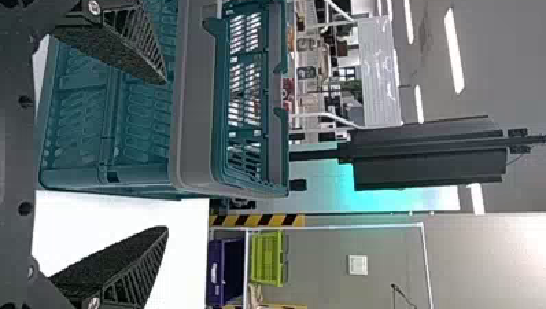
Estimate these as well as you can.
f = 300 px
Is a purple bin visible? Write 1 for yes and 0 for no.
1
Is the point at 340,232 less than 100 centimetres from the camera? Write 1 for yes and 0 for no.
0
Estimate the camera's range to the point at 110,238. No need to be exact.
It's about 46 centimetres away.
